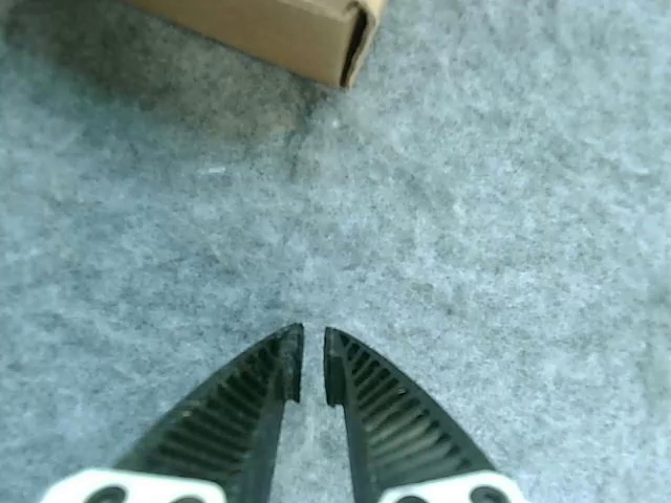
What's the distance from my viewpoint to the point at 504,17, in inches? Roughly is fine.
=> 6
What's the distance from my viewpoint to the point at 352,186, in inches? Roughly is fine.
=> 5
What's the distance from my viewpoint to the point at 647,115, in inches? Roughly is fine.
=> 6
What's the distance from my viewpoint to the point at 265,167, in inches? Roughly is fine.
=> 5
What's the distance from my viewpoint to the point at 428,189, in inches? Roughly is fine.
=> 5
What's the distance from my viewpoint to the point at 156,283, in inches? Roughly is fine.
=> 5
